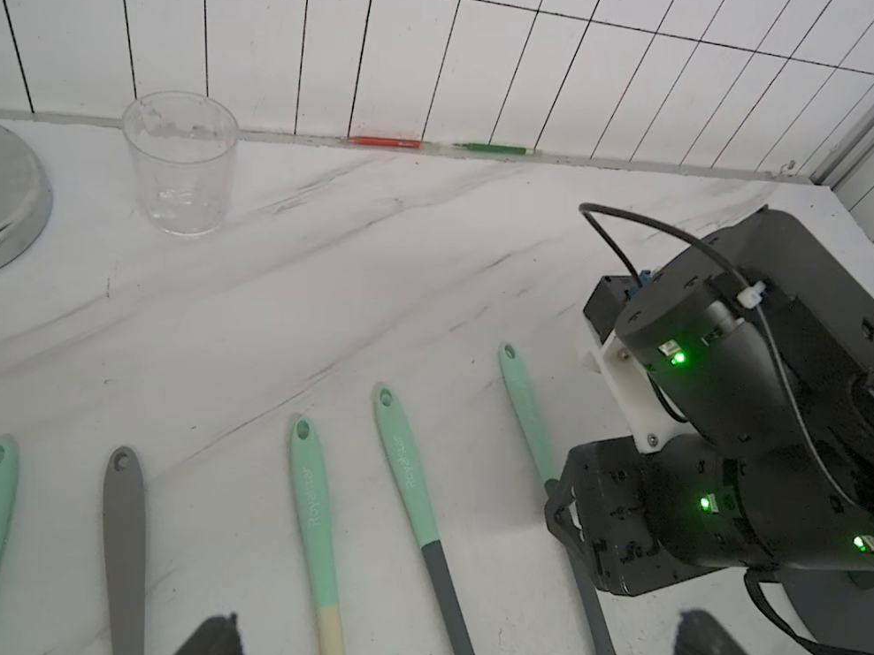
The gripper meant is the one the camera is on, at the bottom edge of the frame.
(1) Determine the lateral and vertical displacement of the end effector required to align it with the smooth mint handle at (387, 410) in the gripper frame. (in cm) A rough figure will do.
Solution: 4 cm left / 16 cm down.
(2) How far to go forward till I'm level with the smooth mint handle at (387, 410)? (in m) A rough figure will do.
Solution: 0.27 m.
